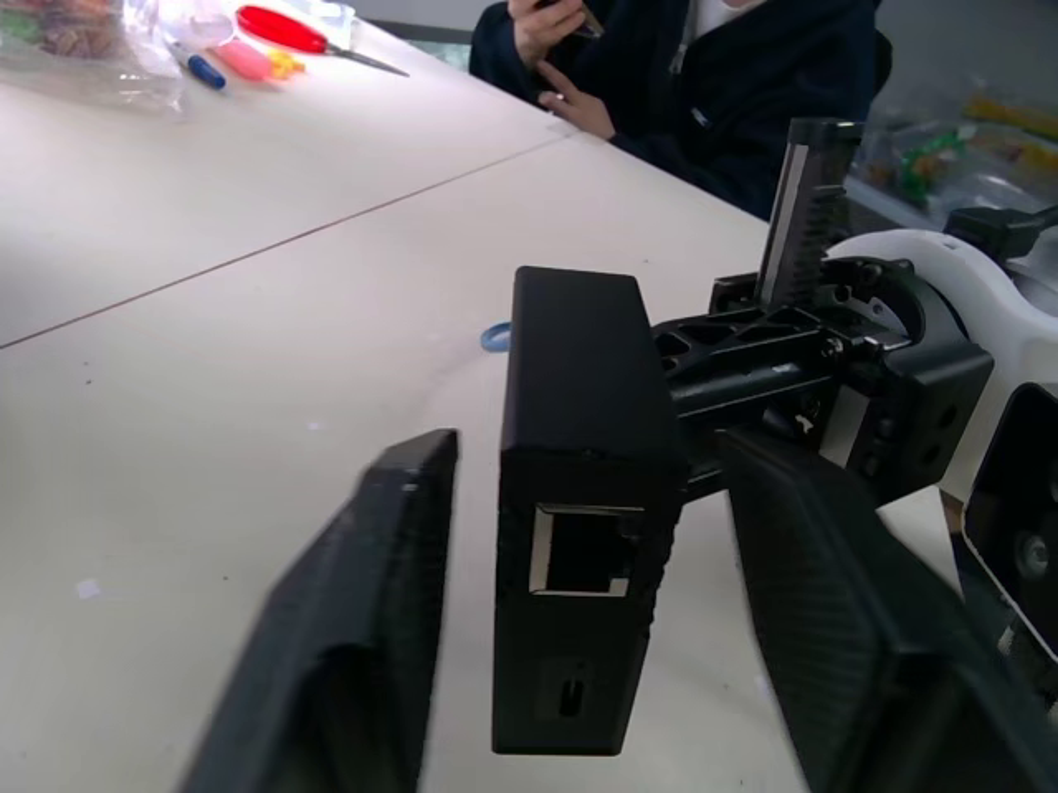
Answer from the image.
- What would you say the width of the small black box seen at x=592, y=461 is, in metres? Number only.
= 0.023
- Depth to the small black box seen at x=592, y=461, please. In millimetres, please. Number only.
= 81
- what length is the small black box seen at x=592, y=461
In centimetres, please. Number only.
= 8.2
